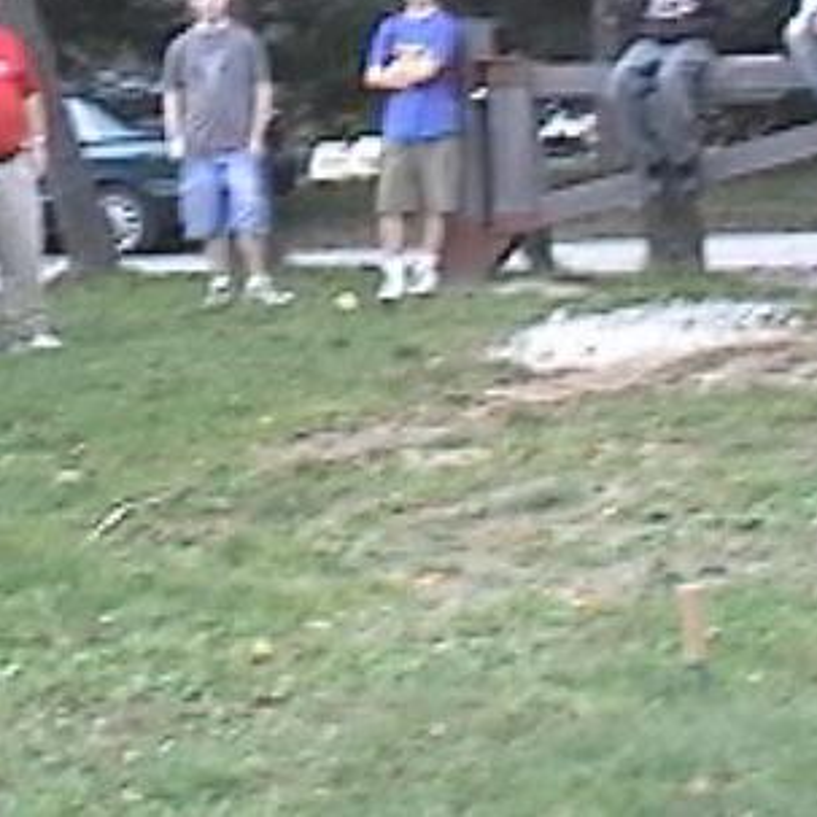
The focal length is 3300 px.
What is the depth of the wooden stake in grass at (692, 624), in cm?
706.2
